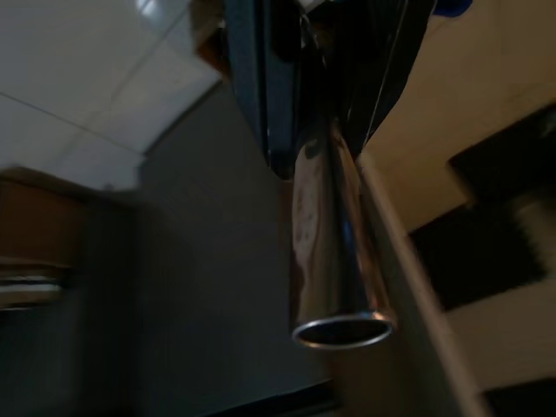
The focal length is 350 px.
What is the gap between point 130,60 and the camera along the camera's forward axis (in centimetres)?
81.8

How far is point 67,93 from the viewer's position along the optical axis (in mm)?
849

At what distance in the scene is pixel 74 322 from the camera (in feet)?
3.209

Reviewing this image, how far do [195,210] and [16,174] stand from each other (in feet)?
1.985

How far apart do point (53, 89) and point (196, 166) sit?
38.2 centimetres

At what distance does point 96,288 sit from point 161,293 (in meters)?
0.280

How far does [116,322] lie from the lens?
0.904m

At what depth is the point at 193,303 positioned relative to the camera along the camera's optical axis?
81.6 centimetres

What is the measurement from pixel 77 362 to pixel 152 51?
0.800 m

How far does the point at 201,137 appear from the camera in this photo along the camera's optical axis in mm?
888

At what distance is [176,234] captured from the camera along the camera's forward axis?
871 millimetres

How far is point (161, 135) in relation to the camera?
1011mm

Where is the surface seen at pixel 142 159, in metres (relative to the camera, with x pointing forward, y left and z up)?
(1.080, 0.416, 0.139)

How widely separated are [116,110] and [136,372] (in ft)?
2.138

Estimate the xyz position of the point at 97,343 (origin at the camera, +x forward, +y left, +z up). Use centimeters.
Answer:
(91.3, 47.1, -36.2)

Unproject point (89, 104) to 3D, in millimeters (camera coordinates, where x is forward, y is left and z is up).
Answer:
(880, 475, 251)

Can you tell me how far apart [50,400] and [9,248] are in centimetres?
42.1

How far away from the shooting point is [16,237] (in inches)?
39.58
